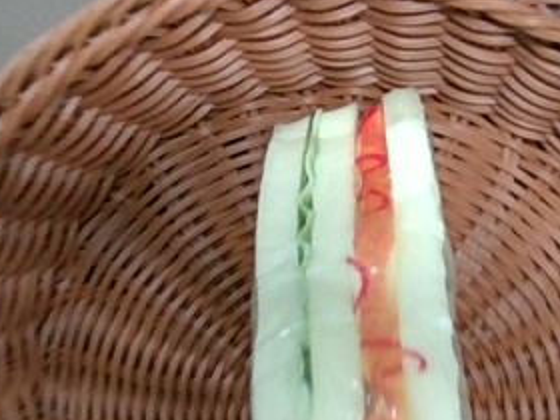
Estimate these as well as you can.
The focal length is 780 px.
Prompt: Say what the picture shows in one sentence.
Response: The picture shows a layered sandwich with green and orange-red fillings inside a brown woven basket.

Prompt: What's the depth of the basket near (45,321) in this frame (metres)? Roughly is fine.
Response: 0.27 m

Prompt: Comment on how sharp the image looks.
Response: The image is somewhat soft and grainy, with little fine detail.

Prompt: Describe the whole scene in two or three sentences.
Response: A layered sandwich, apparently in clear wrapping, sits in a round, reddish-brown wicker basket. It has pale, bread-like layers with a thin green filling on one side and an orange-red filling on the other. A bit of plain grey surface shows beyond the basket's rim in the top left corner.

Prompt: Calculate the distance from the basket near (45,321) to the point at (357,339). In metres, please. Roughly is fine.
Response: 0.13 m

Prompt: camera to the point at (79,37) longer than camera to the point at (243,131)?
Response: No

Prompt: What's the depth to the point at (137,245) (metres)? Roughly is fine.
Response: 0.27 m

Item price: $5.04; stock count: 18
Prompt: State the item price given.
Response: The item price is $5.04.

